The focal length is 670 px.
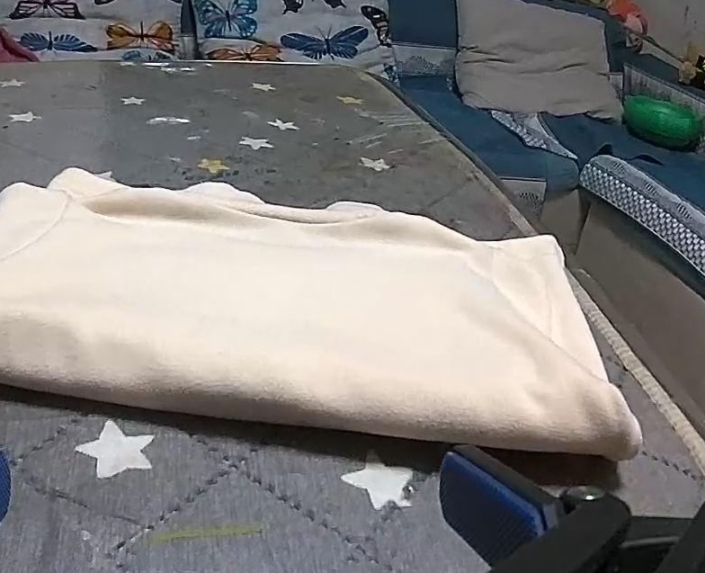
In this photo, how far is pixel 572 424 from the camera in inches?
8.50

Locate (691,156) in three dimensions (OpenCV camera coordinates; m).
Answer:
(1.047, -0.383, 1.823)

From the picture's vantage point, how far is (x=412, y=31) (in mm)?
2067

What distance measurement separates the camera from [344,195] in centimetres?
41.3

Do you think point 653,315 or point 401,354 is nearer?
point 401,354

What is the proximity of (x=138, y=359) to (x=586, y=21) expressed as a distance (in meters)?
2.360

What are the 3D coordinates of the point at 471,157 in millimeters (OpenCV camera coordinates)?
(97, -101, 520)

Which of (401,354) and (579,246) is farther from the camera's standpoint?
(579,246)

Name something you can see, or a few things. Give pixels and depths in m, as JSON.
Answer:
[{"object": "blue sofa", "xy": [701, 225], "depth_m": 1.366}, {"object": "garment", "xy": [270, 306], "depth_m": 0.254}]

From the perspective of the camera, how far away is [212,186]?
346 mm

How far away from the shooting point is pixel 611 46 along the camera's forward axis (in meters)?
2.228

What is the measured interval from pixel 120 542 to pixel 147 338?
73 millimetres

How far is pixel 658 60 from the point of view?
2185 mm

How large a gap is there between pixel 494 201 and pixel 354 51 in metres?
1.630

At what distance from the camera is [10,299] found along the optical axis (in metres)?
0.222

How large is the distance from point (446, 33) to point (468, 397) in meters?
2.097

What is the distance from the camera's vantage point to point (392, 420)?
0.709 feet

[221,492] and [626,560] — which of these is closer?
[626,560]
